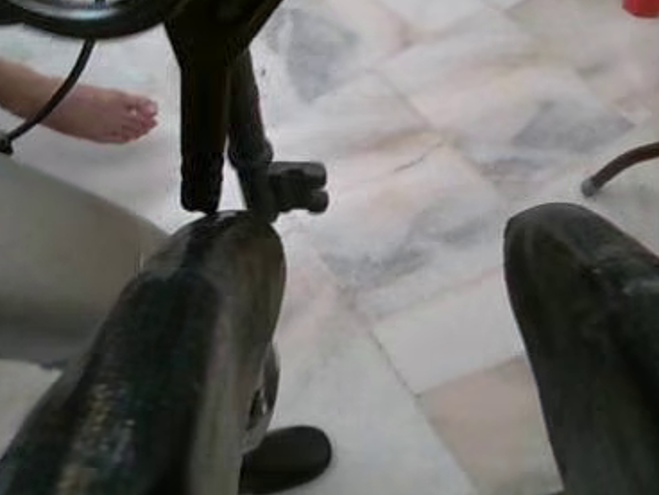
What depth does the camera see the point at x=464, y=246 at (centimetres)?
99.7 cm
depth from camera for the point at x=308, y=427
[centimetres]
87.0 cm
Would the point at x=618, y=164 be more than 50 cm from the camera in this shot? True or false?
true
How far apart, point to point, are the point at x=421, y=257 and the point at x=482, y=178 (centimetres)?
16.5 cm
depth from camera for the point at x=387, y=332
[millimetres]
941 mm
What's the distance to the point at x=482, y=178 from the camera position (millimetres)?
1056 mm
